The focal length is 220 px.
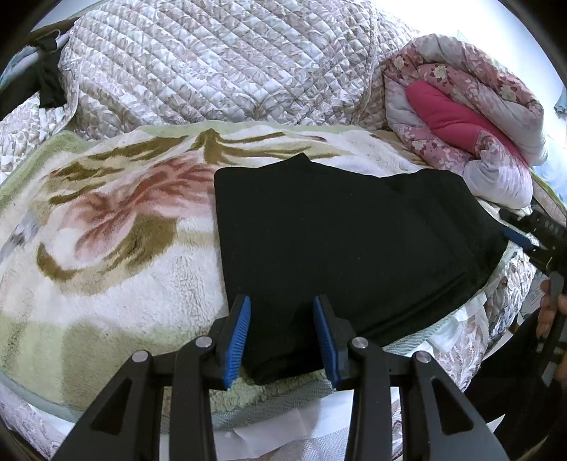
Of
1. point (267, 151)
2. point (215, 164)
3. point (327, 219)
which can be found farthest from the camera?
point (267, 151)

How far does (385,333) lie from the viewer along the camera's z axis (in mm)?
125

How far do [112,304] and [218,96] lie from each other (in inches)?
17.72

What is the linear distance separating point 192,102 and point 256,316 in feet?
1.514

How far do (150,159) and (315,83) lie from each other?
1.332 feet

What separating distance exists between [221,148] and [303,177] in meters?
0.179

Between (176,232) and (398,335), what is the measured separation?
0.187 meters

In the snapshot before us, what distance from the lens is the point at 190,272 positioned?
138mm

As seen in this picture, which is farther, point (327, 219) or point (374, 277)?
point (327, 219)

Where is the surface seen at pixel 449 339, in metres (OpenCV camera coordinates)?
(0.137, 0.078, 0.123)

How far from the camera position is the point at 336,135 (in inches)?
16.53

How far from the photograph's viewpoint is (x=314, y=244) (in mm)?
159

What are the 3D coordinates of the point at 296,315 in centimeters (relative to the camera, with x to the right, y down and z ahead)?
(1.0, 4.3, 12.3)

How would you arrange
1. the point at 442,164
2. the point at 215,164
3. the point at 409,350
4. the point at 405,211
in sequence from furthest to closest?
1. the point at 442,164
2. the point at 215,164
3. the point at 405,211
4. the point at 409,350

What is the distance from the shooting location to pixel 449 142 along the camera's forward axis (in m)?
0.355

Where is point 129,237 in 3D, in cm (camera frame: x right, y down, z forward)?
(-12.8, -0.5, 15.3)

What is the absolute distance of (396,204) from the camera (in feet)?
0.684

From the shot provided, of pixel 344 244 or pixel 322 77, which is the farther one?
pixel 322 77

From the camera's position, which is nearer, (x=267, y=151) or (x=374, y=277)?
(x=374, y=277)

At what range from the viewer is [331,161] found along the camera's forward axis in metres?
0.297

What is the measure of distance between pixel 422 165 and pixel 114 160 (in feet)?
1.915

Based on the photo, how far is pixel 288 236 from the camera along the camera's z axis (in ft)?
0.531

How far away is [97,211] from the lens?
18.6 cm
